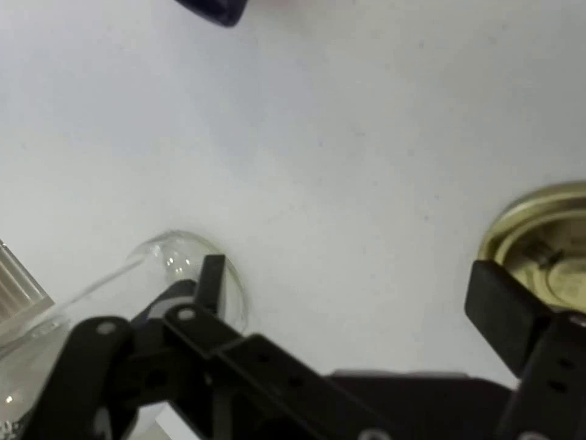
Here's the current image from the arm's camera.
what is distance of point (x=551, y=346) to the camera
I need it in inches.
3.9 in
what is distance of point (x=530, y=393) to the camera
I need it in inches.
3.2 in
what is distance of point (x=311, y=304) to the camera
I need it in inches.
10.2 in
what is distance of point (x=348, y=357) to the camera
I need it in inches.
10.4 in
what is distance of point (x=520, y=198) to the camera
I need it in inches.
6.7 in
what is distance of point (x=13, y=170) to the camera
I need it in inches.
15.4 in
